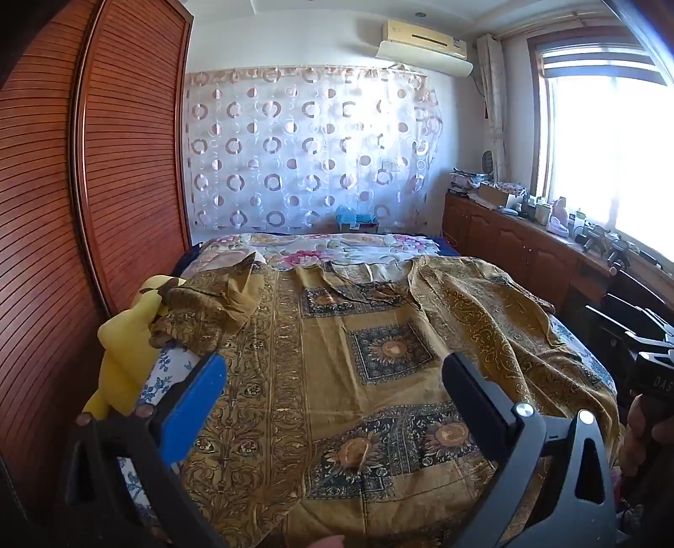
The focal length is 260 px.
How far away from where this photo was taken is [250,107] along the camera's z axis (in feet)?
5.570

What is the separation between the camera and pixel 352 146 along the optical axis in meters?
1.965

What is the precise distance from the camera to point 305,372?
0.280 meters

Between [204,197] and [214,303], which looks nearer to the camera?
[214,303]

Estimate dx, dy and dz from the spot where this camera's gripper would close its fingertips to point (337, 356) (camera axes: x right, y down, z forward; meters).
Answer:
(0.004, 0.057, 0.172)

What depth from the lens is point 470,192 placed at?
1.926m

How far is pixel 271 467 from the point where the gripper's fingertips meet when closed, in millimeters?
142

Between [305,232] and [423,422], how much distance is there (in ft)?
6.987

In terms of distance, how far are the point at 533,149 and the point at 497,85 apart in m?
0.661

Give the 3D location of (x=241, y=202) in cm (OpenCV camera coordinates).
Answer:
(-80.0, -66.2, 204.9)

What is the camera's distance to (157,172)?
86.4 centimetres

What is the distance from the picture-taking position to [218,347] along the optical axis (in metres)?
0.298

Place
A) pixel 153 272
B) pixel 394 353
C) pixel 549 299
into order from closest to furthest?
pixel 394 353 < pixel 153 272 < pixel 549 299

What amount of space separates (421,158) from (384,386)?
7.374 feet

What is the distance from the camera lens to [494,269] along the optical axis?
0.516 meters

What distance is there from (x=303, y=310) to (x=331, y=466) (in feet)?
0.816

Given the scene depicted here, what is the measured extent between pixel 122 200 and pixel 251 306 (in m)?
0.751

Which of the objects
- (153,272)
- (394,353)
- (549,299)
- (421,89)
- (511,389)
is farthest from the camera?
(421,89)

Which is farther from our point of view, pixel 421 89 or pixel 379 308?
pixel 421 89

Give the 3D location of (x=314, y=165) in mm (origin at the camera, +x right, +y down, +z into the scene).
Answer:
(-165, -949, 2001)

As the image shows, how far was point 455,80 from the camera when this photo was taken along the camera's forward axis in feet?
5.656

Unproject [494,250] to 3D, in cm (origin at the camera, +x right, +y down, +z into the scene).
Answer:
(117.5, -21.6, 164.0)

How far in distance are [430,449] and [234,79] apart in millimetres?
2455

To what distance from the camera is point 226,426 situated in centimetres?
20.7

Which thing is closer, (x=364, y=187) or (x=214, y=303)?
(x=214, y=303)

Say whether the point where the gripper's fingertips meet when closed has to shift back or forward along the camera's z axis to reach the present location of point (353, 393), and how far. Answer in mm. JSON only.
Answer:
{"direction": "forward", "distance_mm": 122}

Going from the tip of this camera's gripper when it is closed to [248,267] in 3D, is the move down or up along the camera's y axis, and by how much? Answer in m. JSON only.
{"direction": "up", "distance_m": 0.057}
